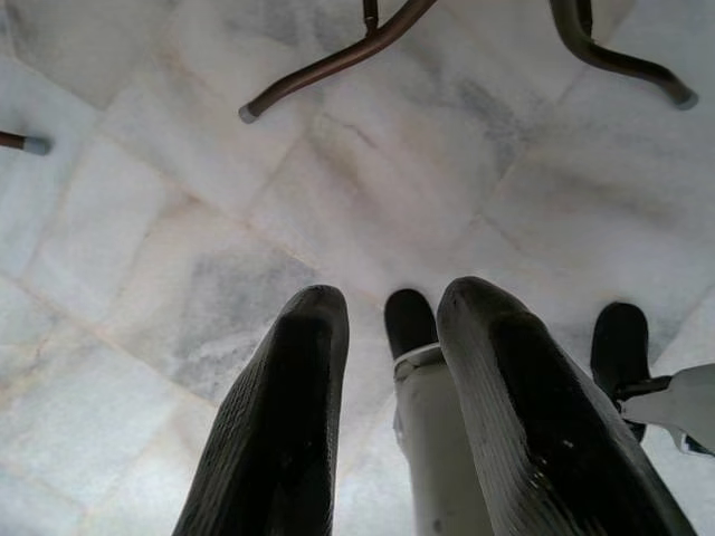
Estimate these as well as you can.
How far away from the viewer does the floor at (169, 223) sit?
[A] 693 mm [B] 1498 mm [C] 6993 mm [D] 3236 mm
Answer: [A] 693 mm
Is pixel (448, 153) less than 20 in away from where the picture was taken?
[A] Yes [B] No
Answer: [B] No
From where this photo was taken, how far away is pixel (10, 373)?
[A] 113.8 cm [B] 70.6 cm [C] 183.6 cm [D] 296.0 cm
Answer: [B] 70.6 cm
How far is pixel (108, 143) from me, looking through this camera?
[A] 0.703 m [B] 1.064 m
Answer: [A] 0.703 m
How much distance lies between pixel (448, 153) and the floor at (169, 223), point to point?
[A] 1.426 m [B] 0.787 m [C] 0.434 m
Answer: [C] 0.434 m
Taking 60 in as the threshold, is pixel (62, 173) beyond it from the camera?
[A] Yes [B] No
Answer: [B] No
